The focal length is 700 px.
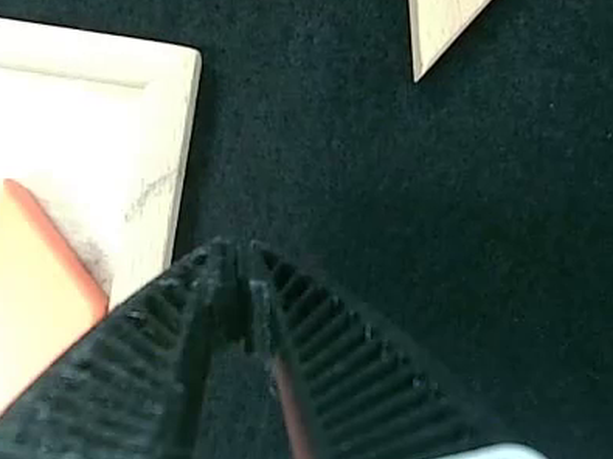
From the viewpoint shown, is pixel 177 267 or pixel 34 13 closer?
pixel 177 267

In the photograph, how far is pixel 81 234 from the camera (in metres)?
0.15

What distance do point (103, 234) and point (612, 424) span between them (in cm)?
12.0

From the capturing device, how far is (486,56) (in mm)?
158

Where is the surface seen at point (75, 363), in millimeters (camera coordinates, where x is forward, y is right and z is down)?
(99, -32, 19)

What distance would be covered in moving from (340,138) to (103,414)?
0.09 meters

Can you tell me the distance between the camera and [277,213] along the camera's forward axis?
0.16m

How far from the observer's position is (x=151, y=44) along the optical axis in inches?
5.95

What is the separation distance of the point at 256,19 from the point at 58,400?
0.321 feet

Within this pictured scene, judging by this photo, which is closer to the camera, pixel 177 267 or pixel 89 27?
pixel 177 267

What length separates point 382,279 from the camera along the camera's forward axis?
158 millimetres

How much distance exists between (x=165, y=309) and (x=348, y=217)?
58 mm

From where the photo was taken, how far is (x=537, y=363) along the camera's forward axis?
0.520 feet

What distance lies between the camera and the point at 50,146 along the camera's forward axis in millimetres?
155

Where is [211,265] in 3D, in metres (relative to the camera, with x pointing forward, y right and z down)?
(0.124, -0.017, 0.006)

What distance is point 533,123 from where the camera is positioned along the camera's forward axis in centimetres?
15.8

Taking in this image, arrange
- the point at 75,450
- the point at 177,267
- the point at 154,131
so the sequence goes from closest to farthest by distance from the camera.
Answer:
the point at 75,450 → the point at 177,267 → the point at 154,131

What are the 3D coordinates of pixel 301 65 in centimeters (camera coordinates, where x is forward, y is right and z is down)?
(15.8, -0.1, -3.7)

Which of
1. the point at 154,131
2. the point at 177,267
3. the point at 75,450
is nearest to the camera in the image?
the point at 75,450

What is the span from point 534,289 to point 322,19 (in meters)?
0.08

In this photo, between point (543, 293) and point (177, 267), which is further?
point (543, 293)

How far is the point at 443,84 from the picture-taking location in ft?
0.52
